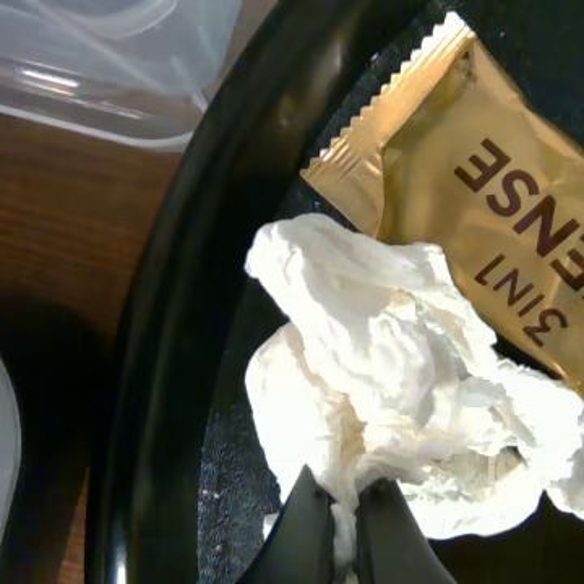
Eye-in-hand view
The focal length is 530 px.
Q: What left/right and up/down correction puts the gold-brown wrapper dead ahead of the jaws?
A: Right: 1.9 cm, up: 4.9 cm.
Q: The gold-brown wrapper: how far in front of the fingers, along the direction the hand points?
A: 2.8 cm.
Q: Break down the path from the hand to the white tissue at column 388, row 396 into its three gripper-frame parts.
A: Right: 0.7 cm, up: 2.1 cm, back: 0.4 cm.
